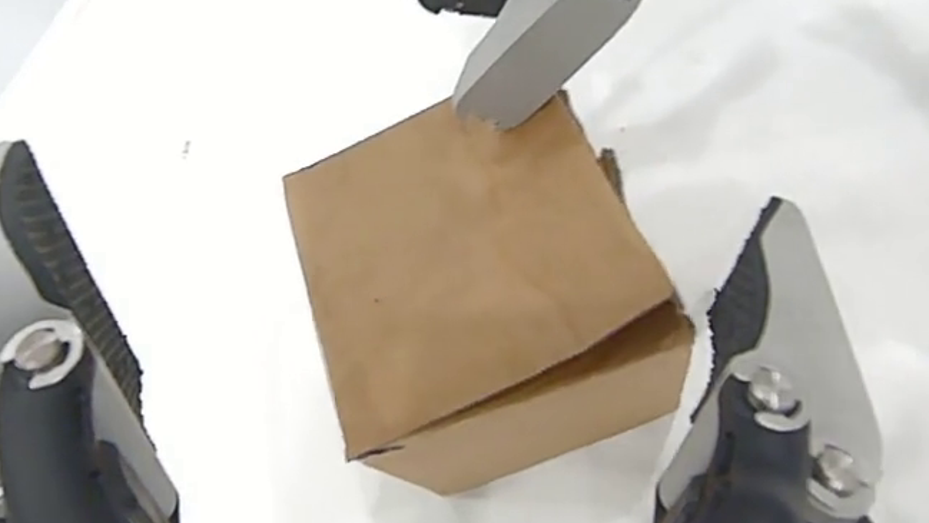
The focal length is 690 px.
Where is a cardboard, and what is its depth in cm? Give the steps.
Pixel: (500, 320)
Opposite edges: (322, 346), (635, 229)
Size in pixels = sqrt((635 - 322)^2 + (346 - 229)^2) = 334 px
Actual size: about 7.5 cm
Depth = focal length * actual size / size in pixels = 690 * 7.5 / 334 = 15.5 cm
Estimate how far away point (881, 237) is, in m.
0.21
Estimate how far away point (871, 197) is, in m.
0.22
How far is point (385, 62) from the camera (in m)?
0.31
